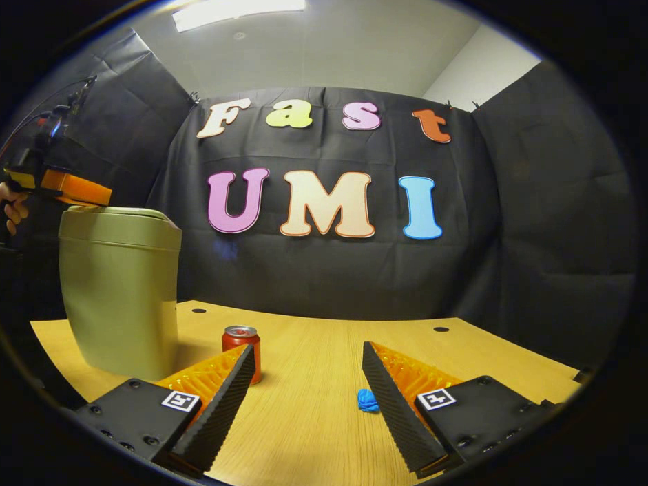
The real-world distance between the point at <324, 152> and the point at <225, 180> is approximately 472 millimeters.
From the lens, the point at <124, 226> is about 199 millimeters away.
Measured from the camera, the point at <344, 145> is 910 millimeters away.
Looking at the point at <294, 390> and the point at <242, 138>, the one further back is the point at <242, 138>.
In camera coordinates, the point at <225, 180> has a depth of 896 millimeters.
